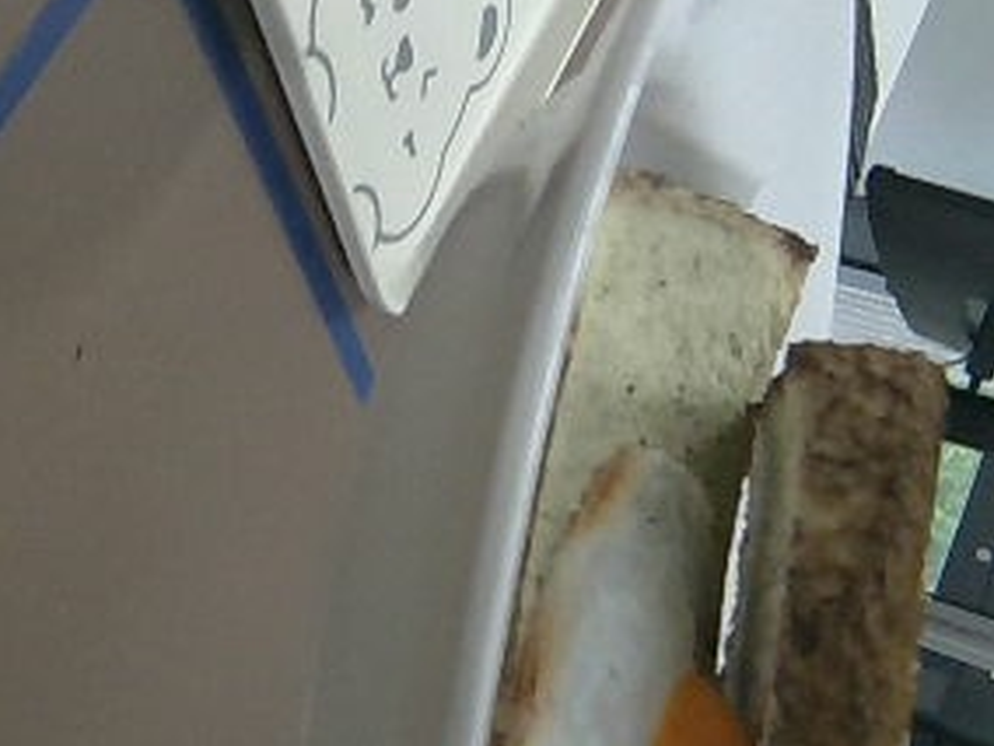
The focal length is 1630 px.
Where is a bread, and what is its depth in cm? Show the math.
Position in the image: (820, 667)
Opposite edges: (744, 712), (904, 733)
Span in pixels = √((904 - 744)² + (733 - 712)²) = 161 px
Actual span ≈ 1.5 cm
Distance from the camera = focal length · actual span / span in pixels = 1630 · 1.5 / 161 = 15.2 cm
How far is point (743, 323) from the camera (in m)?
0.179
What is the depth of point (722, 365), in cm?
17.7
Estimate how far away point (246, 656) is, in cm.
47.9
